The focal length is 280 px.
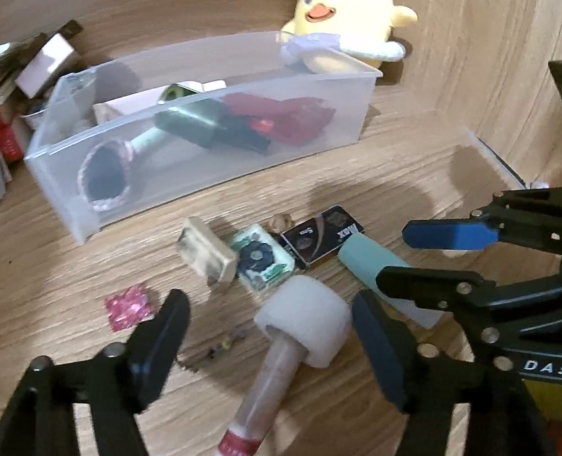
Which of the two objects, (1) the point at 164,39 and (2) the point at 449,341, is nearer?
(2) the point at 449,341

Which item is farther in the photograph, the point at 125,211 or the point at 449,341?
the point at 125,211

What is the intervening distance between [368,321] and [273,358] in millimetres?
42

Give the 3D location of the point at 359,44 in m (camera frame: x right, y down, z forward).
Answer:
(0.092, -0.210, 0.264)

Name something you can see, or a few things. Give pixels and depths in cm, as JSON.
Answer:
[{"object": "white-capped tube", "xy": [271, 379], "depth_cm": 10.4}]

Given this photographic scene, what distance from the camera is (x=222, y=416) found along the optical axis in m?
0.106

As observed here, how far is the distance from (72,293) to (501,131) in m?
0.455

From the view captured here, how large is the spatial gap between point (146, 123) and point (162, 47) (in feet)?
0.522

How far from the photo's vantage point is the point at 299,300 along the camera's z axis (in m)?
0.110

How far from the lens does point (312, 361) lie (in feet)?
0.368

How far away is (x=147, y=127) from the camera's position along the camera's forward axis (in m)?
0.135

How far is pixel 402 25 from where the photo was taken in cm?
25.8

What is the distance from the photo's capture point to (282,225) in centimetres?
18.1

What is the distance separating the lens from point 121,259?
0.157 meters

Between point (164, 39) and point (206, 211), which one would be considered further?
point (164, 39)

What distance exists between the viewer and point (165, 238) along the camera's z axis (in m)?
0.170

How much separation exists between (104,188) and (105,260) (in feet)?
0.151

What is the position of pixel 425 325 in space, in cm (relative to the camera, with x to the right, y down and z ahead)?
(8.1, 5.5, 13.6)
